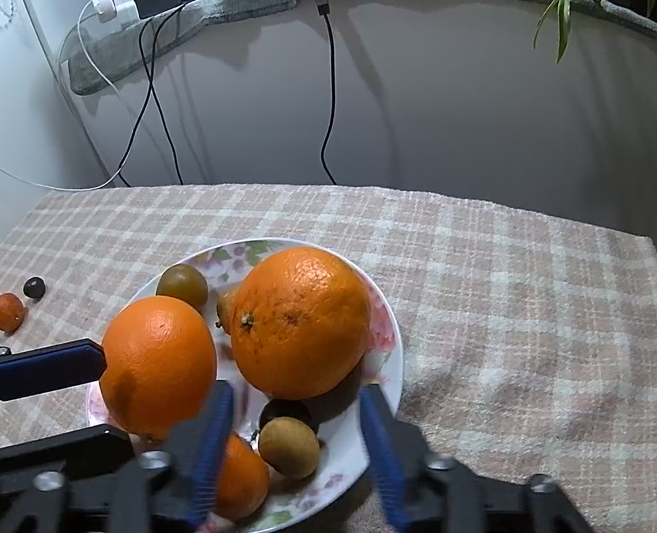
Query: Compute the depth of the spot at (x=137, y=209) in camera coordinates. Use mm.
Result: 352 millimetres
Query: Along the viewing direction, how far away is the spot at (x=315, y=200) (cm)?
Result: 31.2 centimetres
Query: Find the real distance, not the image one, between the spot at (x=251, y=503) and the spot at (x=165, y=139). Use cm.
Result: 54.6 centimetres
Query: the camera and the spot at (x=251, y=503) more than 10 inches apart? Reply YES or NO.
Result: NO
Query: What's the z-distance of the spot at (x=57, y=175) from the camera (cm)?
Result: 49.0 centimetres
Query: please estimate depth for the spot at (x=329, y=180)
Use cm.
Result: 49.4 centimetres
